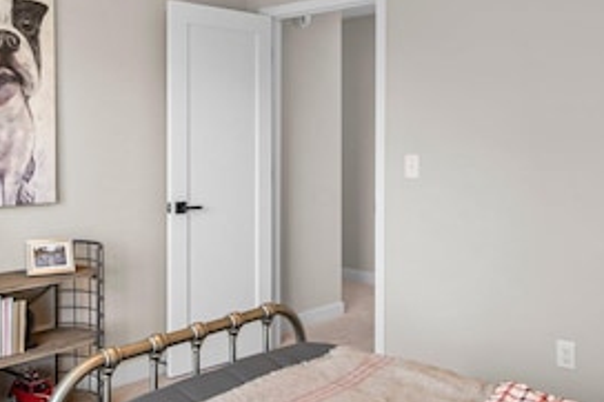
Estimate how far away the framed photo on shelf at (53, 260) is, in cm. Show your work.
Edge pixels: (26, 258), (75, 258)
Real size ~ 23.2 cm
Size in the image = 75 - 26 = 49 px
Focal length ~ 670 px
Distance from the camera = focal length * real size / size in the image = 670 * 23.2 / 49 = 317.2 cm
